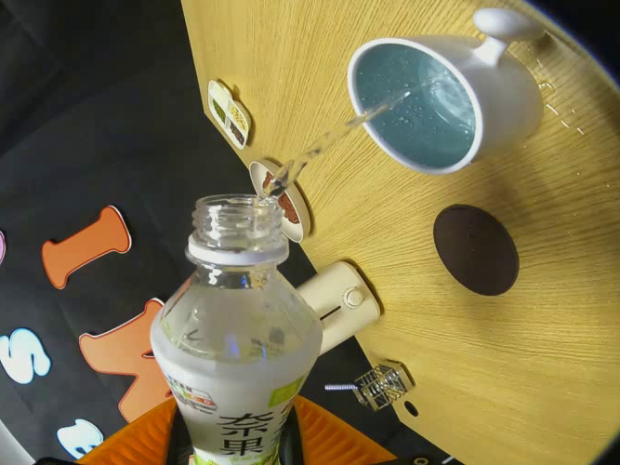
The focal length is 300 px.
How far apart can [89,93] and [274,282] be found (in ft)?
3.960

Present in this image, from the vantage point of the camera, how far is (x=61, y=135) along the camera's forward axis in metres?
0.746

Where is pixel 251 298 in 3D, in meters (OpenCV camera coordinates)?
(-0.016, 0.021, 0.084)

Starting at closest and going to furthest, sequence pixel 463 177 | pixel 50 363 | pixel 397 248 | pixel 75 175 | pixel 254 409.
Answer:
pixel 254 409 → pixel 463 177 → pixel 397 248 → pixel 50 363 → pixel 75 175

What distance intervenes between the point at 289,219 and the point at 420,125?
1.556 ft

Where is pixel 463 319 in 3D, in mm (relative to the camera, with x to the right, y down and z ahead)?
(198, 112, 333)

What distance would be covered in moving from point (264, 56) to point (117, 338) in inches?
31.11

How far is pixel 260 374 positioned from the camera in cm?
7.4

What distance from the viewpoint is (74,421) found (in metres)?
0.531

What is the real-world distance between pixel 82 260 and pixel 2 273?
37.2 cm

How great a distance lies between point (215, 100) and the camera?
0.553m

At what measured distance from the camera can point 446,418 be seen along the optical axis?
1.504ft

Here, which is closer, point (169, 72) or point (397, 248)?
point (397, 248)

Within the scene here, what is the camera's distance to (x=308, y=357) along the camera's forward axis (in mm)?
85

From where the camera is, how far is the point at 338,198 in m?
0.445

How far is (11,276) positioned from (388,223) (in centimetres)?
106.7

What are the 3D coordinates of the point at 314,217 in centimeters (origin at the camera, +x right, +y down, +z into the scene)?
(0.9, -3.1, 54.1)

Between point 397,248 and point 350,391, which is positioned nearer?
point 397,248

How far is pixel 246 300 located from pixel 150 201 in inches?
31.02

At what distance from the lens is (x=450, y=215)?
28.3cm

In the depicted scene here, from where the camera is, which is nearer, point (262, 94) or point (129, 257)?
point (262, 94)

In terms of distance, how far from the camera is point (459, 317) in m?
0.339

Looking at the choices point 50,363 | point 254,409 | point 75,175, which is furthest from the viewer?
point 75,175
